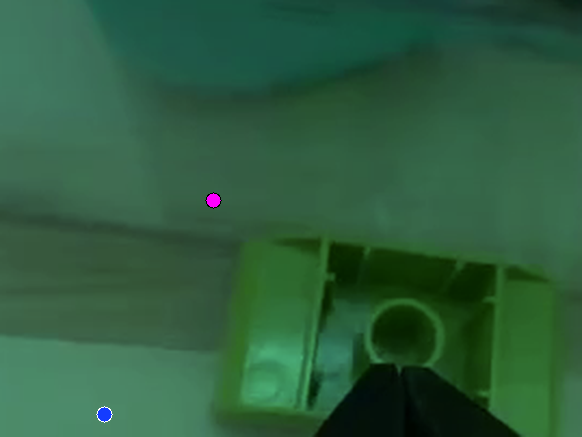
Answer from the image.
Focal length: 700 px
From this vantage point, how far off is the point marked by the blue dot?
13 cm
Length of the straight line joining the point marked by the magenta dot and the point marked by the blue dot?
5 cm
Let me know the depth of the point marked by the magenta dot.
15 cm
